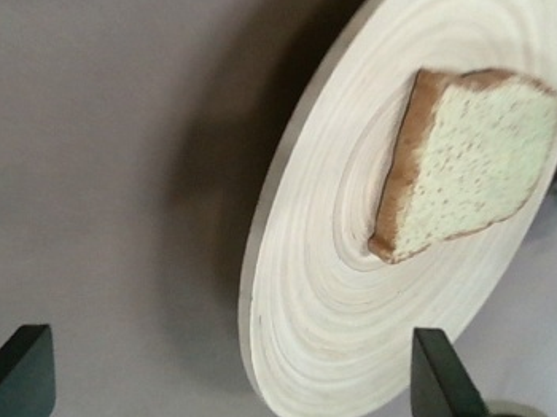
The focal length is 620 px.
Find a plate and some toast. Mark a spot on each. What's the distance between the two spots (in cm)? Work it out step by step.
Plate: at (395, 330), depth: about 40.6 cm
Toast: at (471, 159), depth: about 37.3 cm
Offset across the image: about 12.0 cm
Depth offset = 40.6 - 37.3 = 3.3 cm
Distance = sqrt(offset across the image^2 + depth offset^2) = sqrt(12.0^2 + 3.3^2) = 12.4 cm
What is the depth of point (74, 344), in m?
0.254
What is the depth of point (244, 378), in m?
0.350
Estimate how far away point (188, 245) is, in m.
0.279
